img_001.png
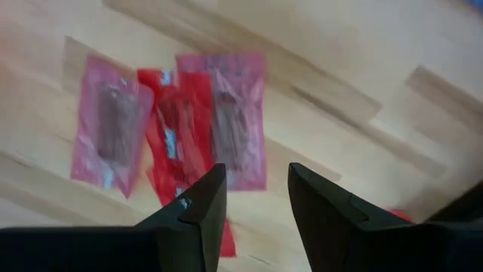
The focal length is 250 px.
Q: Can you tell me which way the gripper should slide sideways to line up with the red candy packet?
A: Left.
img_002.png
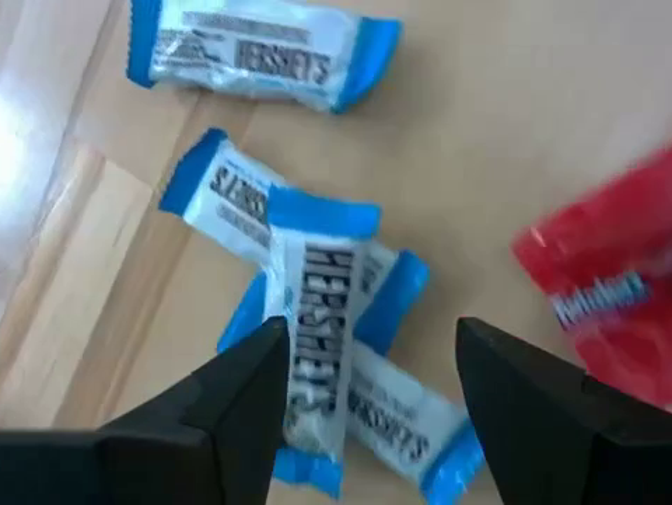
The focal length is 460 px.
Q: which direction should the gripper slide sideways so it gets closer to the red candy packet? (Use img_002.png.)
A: Right.
